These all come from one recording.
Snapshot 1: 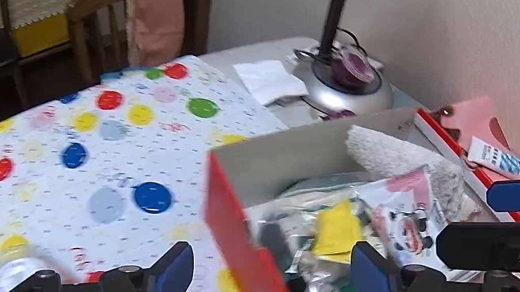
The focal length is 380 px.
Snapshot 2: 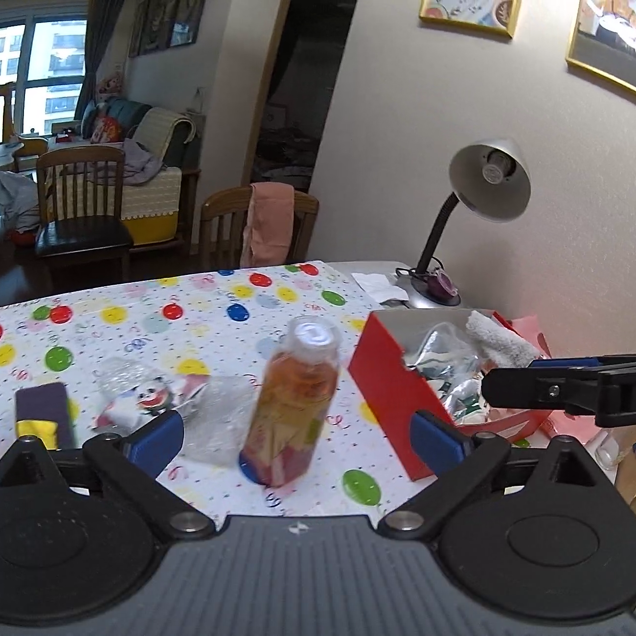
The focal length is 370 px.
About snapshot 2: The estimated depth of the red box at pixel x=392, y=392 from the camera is 44.8 cm.
